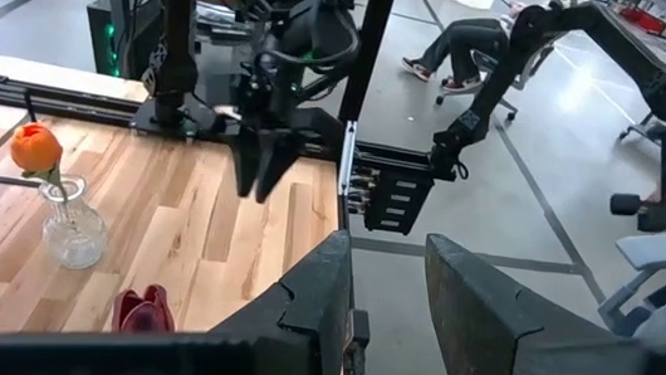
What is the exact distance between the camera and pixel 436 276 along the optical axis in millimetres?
92

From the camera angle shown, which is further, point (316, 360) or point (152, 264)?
point (152, 264)

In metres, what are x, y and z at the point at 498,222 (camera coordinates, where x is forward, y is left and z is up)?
(2.263, -0.942, -0.197)

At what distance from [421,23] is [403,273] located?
146.07 inches

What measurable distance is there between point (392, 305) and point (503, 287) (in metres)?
1.708

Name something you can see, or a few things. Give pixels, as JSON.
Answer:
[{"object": "seated person", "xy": [491, 40]}]

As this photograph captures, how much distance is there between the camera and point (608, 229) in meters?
2.441

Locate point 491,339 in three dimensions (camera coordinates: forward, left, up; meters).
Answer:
(0.065, -0.026, -0.025)

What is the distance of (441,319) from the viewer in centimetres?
8.9

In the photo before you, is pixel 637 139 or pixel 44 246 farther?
pixel 637 139

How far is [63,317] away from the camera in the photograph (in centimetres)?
53.7

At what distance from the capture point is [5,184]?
678mm

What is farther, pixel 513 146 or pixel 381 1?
pixel 513 146

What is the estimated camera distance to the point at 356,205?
3.208ft

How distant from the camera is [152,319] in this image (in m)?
0.240

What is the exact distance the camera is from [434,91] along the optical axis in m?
3.313

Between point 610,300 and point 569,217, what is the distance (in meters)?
1.315

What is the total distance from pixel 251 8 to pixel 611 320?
4.823 feet
